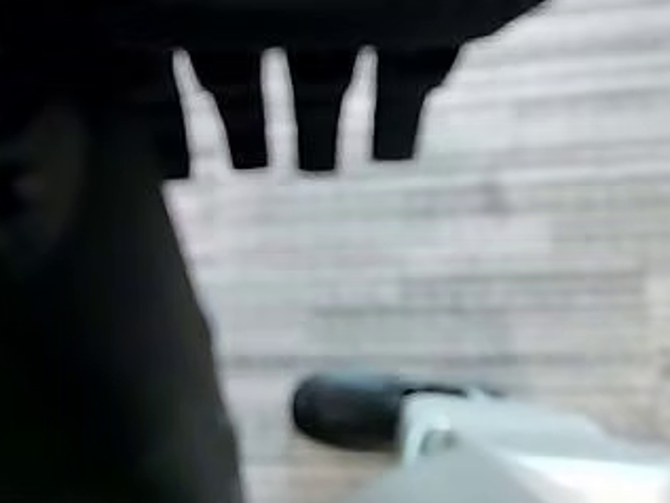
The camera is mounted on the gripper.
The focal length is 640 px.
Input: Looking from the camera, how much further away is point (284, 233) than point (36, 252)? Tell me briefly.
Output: Roughly 55.5cm farther from the camera.
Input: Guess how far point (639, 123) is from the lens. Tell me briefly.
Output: The depth is 57.6cm.
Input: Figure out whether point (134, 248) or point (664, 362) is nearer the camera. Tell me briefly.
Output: Point (134, 248), I think.
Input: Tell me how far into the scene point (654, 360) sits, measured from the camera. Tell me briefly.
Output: Depth: 55.4cm.
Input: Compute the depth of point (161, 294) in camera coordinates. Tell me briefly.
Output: 6.7cm, roughly.
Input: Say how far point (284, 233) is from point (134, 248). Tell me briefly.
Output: roughly 54.8cm
